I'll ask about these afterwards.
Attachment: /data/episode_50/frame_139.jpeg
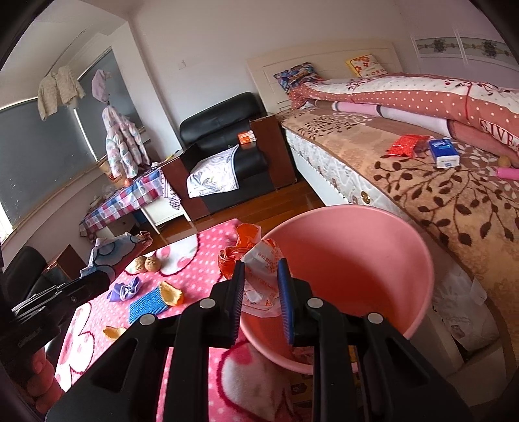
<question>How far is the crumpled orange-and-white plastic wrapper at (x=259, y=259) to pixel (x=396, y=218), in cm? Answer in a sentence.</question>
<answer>The estimated distance from pixel (x=396, y=218) to the crumpled orange-and-white plastic wrapper at (x=259, y=259) is 19.5 centimeters.</answer>
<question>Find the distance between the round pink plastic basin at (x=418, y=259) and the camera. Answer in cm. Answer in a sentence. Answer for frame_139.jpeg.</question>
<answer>From where the picture was taken, the round pink plastic basin at (x=418, y=259) is about 16.4 centimeters away.</answer>
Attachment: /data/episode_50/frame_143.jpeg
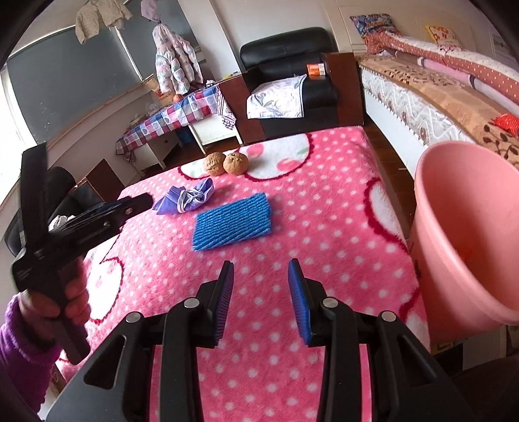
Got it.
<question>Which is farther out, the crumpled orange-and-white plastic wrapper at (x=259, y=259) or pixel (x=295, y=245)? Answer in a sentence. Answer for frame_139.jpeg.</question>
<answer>Of the two, the crumpled orange-and-white plastic wrapper at (x=259, y=259) and pixel (x=295, y=245), the farther is pixel (x=295, y=245).</answer>
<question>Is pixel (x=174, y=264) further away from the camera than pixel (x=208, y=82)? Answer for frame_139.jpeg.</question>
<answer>nope</answer>
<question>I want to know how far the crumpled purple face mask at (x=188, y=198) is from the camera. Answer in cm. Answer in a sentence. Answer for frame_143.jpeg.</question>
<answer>The depth of the crumpled purple face mask at (x=188, y=198) is 25.9 centimeters.</answer>
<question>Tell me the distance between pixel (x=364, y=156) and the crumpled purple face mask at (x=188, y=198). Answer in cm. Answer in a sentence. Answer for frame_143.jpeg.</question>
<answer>distance from pixel (x=364, y=156) to the crumpled purple face mask at (x=188, y=198) is roughly 23.9 centimeters</answer>
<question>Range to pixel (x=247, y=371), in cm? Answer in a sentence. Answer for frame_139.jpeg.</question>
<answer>The distance between the camera and pixel (x=247, y=371) comes out to 16.3 centimeters.</answer>
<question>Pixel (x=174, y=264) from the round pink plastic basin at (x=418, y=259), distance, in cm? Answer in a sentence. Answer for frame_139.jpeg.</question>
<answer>distance from pixel (x=174, y=264) to the round pink plastic basin at (x=418, y=259) is roughly 40.3 centimeters</answer>
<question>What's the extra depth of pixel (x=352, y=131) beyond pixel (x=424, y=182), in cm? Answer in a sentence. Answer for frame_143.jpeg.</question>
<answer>Pixel (x=352, y=131) is more remote from the camera than pixel (x=424, y=182) by 12.5 centimeters.</answer>
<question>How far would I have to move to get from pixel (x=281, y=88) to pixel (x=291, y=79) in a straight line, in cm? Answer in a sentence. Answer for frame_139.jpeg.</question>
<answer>The vector from pixel (x=281, y=88) to pixel (x=291, y=79) has a length of 14.9 centimeters.</answer>
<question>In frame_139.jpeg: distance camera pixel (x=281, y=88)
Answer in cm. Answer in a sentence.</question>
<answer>The distance from the camera to pixel (x=281, y=88) is 161.8 centimeters.</answer>
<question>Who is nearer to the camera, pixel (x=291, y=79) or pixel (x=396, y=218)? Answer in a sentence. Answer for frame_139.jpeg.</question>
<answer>Of pixel (x=291, y=79) and pixel (x=396, y=218), the shallower in depth is pixel (x=396, y=218).</answer>
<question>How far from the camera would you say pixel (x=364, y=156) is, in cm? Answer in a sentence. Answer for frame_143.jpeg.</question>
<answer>Relative to the camera, pixel (x=364, y=156) sits at a depth of 22.3 centimeters.</answer>
